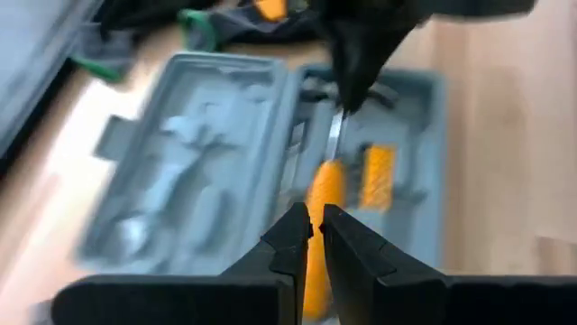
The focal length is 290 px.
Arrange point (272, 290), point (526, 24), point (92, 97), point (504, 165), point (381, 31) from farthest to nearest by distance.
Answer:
point (92, 97) > point (526, 24) > point (504, 165) > point (381, 31) > point (272, 290)

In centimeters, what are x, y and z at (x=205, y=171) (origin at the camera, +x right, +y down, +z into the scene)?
(-7.3, 0.4, 24.7)

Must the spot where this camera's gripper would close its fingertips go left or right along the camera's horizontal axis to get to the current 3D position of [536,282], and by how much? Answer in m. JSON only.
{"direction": "right", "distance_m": 0.020}

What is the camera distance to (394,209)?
208 millimetres

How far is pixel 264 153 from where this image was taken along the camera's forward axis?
0.234 metres

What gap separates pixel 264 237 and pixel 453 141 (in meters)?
0.208

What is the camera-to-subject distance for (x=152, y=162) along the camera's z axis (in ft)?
0.846

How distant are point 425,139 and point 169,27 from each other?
30.0cm

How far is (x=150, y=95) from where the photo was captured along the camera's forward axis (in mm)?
276

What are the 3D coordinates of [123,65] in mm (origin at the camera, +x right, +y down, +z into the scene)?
(-185, -110, 319)

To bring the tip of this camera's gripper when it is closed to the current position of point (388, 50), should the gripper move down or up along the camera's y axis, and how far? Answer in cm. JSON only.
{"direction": "up", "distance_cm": 9.6}

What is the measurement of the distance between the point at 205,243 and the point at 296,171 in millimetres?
90

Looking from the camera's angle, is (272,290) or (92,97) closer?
(272,290)

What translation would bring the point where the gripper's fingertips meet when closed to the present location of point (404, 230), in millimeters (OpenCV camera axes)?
(69, 26, 94)

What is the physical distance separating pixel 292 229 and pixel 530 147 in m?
0.229

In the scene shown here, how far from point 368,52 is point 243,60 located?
4.84 inches

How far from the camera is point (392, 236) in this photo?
202mm

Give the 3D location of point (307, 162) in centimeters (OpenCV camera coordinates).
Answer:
(1.3, -0.3, 22.4)

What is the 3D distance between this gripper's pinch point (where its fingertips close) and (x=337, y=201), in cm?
9.4

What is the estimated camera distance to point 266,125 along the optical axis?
24.2cm

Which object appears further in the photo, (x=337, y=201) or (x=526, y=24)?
(x=526, y=24)

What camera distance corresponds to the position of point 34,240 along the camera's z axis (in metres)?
0.251

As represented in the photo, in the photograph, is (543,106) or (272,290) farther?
(543,106)

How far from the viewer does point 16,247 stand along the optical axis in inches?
9.90

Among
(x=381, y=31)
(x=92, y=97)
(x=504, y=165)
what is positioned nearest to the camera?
(x=381, y=31)

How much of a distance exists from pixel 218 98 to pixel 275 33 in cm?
8.6

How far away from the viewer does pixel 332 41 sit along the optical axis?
0.204 meters
